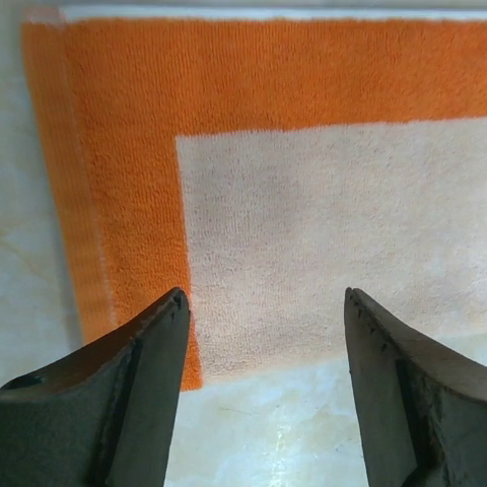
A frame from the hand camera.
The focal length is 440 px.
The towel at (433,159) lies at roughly 9 in from the camera.
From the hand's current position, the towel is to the right.
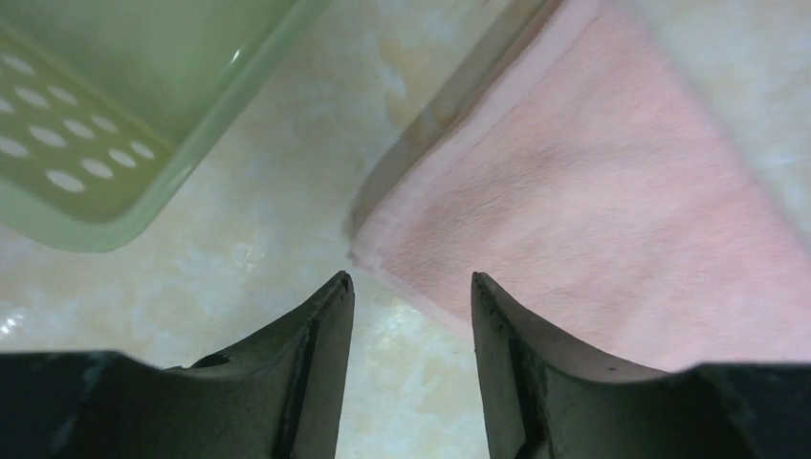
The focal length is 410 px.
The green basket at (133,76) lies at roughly 7 in from the camera.
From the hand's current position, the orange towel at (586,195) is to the right.
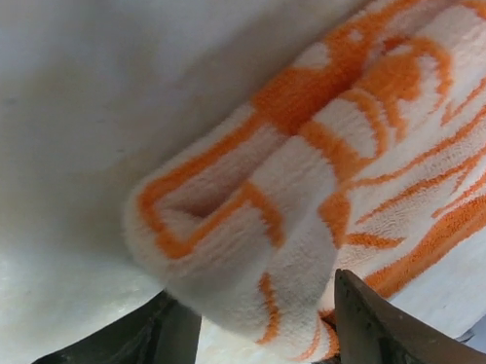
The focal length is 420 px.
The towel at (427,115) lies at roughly 5 in from the camera.
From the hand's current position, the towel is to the right.
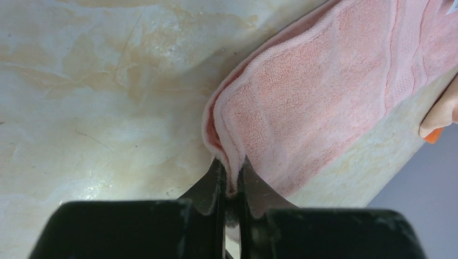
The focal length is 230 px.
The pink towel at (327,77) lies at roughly 8 in from the camera.
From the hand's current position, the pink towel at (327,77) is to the right.
